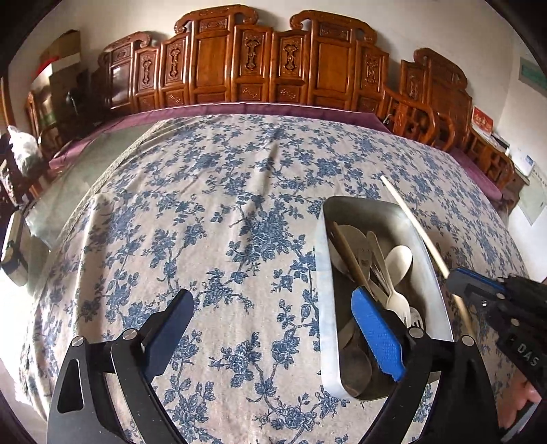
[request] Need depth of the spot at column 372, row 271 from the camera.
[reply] Its depth is about 21.9 centimetres.
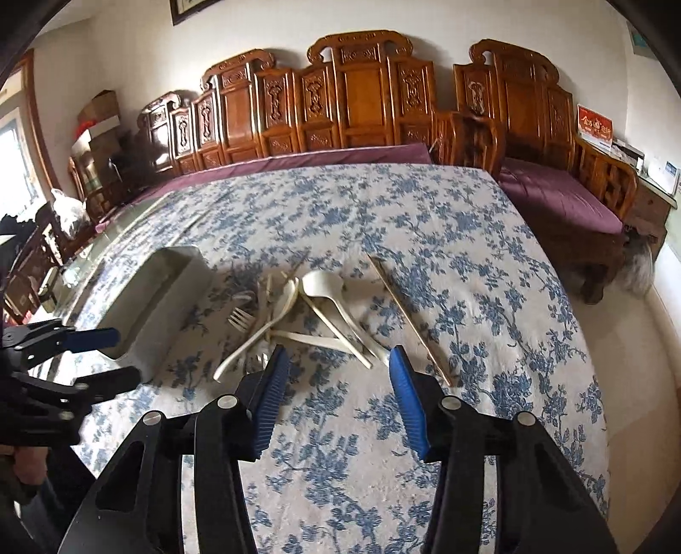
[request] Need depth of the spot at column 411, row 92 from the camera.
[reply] Its depth is about 95.4 centimetres.
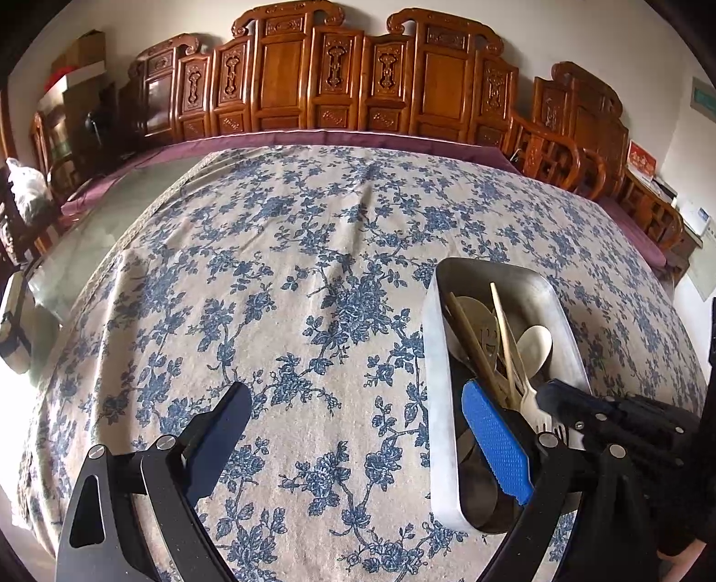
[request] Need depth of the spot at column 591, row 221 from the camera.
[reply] Its depth is about 46.7 centimetres.
